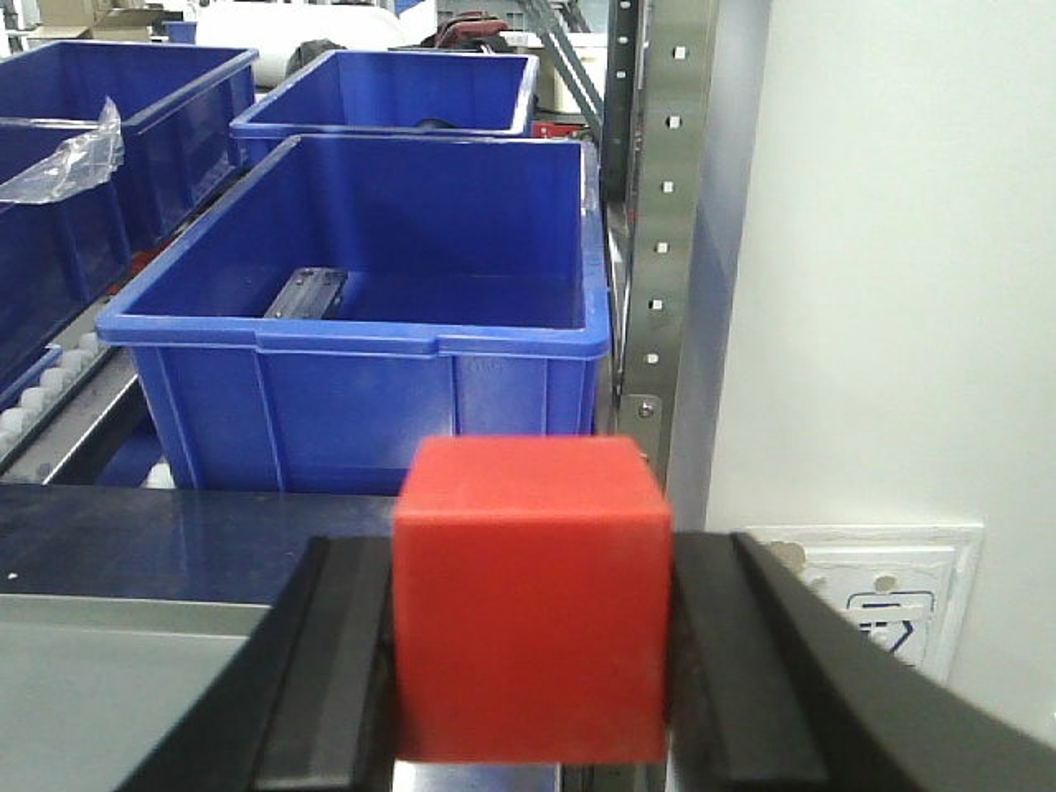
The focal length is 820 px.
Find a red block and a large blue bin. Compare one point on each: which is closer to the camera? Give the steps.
Red block: at (533, 560), depth ≈ 9.9 cm
Large blue bin: at (357, 400), depth ≈ 56.8 cm
Compare the depths: 9.9 < 56.8
Closer: red block
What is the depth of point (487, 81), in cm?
128.1
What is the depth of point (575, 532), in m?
0.099
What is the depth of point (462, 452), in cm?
12.0
